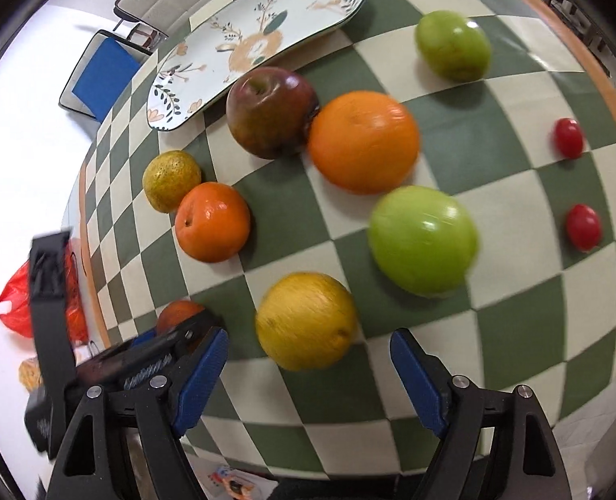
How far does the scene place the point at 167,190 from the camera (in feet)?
0.580

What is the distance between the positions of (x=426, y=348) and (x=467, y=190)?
11.1cm

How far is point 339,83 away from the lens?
0.530 feet

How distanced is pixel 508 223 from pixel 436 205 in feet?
0.245

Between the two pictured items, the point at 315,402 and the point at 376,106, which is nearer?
the point at 376,106

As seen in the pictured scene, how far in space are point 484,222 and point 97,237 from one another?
1.826 feet

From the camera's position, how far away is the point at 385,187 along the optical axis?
0.424 feet

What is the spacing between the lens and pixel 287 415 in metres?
0.195

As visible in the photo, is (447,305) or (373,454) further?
(373,454)

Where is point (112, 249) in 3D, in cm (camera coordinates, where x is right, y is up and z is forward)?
(-31.8, 0.6, 31.0)

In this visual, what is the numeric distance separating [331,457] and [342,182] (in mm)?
245

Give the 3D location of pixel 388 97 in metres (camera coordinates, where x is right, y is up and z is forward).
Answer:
(0.044, 0.086, 0.114)

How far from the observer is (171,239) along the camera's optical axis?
0.239 meters

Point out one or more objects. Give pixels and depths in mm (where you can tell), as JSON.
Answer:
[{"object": "flowered plate", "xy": [238, 44]}, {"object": "big green apple", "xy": [422, 241], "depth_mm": 104}, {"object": "dark red apple", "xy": [270, 112], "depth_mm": 129}, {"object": "yellow lemon", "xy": [306, 321], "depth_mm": 124}, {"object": "yellow-green fruit", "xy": [172, 180], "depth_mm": 176}]

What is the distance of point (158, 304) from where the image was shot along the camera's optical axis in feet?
0.847

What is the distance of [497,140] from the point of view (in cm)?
12.1

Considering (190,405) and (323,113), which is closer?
(190,405)

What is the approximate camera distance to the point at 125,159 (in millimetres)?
287
